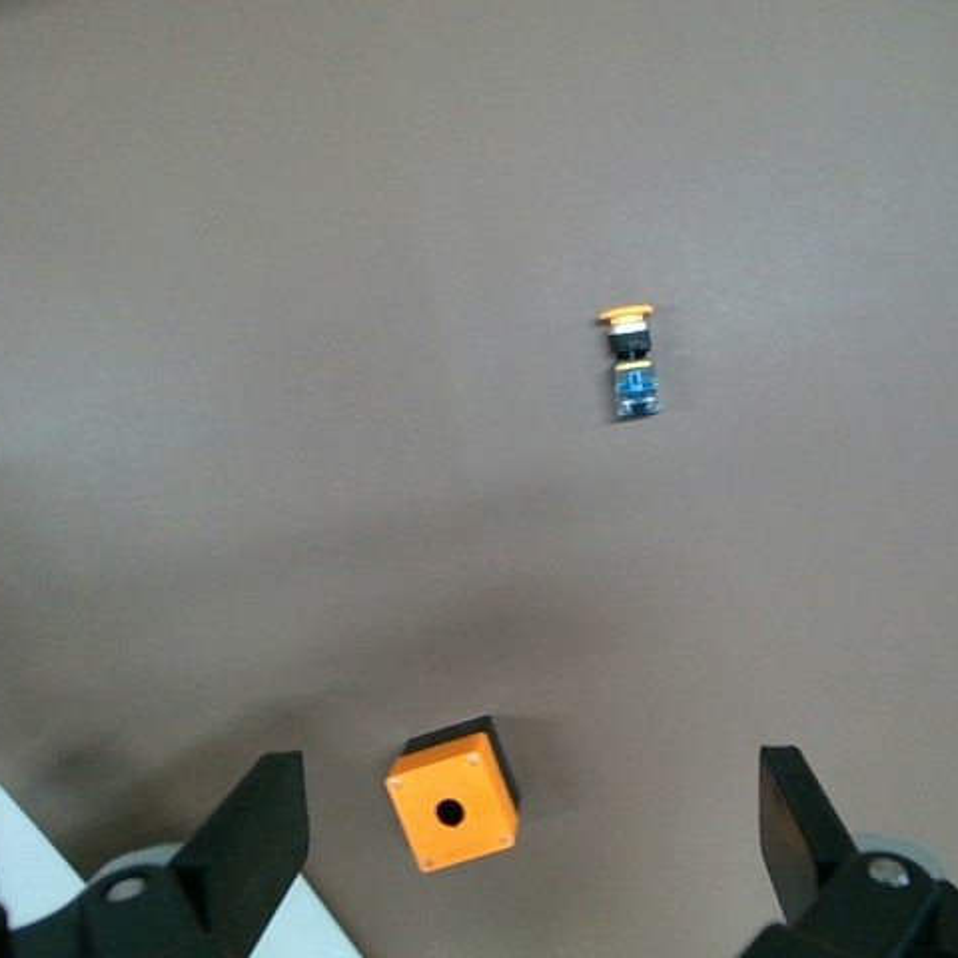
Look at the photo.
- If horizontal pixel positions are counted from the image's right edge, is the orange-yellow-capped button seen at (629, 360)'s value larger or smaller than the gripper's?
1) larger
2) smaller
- 2
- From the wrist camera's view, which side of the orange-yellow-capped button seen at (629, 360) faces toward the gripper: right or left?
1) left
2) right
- 1
